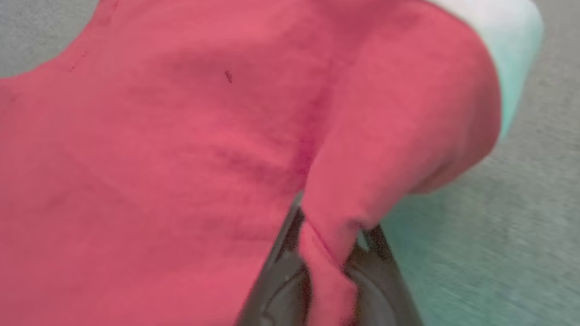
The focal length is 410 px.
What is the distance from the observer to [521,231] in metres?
0.125

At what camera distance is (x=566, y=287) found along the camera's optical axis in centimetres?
11.4

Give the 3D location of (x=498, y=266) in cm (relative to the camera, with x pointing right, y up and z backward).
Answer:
(6.4, -3.2, -12.0)

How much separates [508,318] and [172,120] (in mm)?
115

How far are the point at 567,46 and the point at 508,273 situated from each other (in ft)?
0.415

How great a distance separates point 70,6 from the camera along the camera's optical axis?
0.712 ft

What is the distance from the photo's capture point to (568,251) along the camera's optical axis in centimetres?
12.0

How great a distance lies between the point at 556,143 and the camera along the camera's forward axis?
144 mm

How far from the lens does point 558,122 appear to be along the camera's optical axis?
0.150 metres

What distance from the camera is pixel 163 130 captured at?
12.5cm

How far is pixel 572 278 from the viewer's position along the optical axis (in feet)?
0.378

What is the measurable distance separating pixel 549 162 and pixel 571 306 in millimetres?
52

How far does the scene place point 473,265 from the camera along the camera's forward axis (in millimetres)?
120

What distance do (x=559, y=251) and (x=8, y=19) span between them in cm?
26.7

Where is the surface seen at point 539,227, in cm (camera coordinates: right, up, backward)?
(8.1, -2.1, -12.5)

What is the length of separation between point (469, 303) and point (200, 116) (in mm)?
97

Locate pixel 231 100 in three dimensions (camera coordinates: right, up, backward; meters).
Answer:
(-0.017, 0.019, -0.124)
